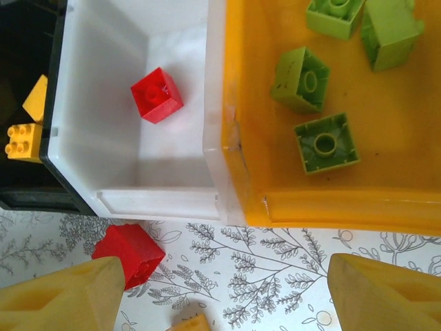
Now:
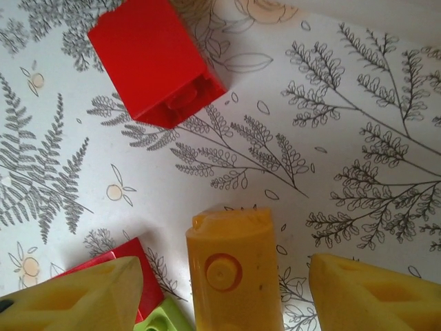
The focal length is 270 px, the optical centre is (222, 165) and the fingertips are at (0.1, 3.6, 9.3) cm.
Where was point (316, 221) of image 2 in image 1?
[227, 313]
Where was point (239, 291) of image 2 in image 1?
out of view
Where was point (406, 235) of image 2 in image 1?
[271, 308]
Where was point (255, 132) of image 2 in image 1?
[184, 272]
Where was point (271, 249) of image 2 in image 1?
out of view
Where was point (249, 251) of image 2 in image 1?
out of view
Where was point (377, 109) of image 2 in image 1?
[234, 244]
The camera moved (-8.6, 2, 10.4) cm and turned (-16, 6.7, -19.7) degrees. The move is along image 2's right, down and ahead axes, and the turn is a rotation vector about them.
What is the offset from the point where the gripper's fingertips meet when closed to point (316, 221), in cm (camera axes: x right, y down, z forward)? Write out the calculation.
Same point in image 1: (227, 313)
Lens distortion: small
Without the rotation = (227, 313) rotated by (16, -6.7, 19.7) degrees = (163, 217)
Disparity in x = 163 - 316 = -153 px
Pixels from centre = 163 - 222 = -59 px
Depth = (focal length * move right - pixels from centre * move ahead) / disparity = (270 * (-8.6) - (-59) * 10.4) / (-153) = (-2322 - (-613.6)) / (-153) = -1708.4 / (-153) = 11.2 cm
Right of the camera = (x - centre x) * depth / focal length = (316 - 222) * 11.2 / 270 = 3.9 cm
Down from the camera = (y - centre y) * depth / focal length = (221 - 165) * 11.2 / 270 = 2.3 cm
From the fingertips = (right, down, depth) - fingertips = (3.9, 2.3, 11.2) - (0.1, 3.6, 9.3) = (3.8, -1.3, 1.9) cm
Would the fingertips close on that exact spot? no
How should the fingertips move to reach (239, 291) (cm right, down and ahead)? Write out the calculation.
Same point in image 1: out of view, so can't triangulate
Depth: about 8.9 cm
Right of the camera = (x - centre x) * depth / focal length = (239 - 222) * 8.9 / 270 = 0.6 cm
Down from the camera = (y - centre y) * depth / focal length = (291 - 165) * 8.9 / 270 = 4.2 cm
From the fingertips = (right, down, depth) - fingertips = (0.6, 4.2, 8.9) - (0.1, 3.6, 9.3) = (0.5, 0.6, -0.4) cm
Would the fingertips close on that exact spot? yes
